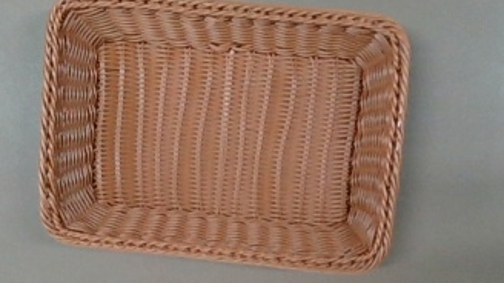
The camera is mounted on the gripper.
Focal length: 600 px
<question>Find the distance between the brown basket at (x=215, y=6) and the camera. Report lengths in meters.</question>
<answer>0.552</answer>
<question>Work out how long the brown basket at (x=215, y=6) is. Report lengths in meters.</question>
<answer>0.345</answer>
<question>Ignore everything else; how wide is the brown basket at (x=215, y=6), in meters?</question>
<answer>0.244</answer>
